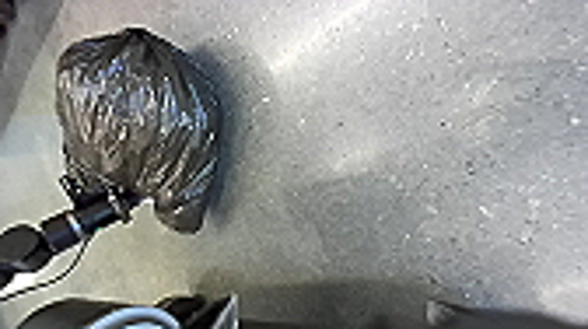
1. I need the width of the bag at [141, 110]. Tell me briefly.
Around 9.0 in, I'd say.
